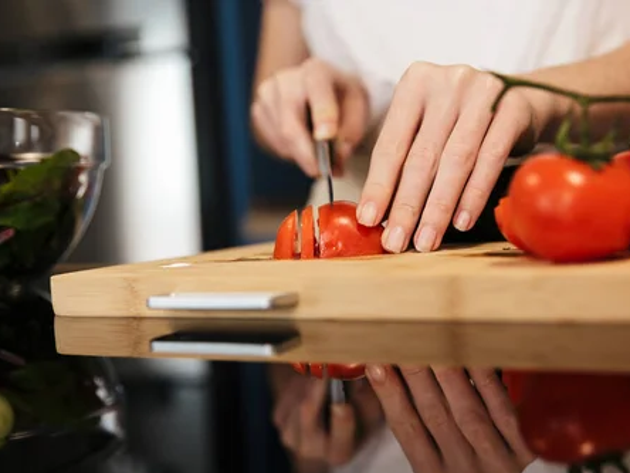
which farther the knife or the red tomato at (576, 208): knife
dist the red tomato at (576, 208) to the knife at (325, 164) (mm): 257
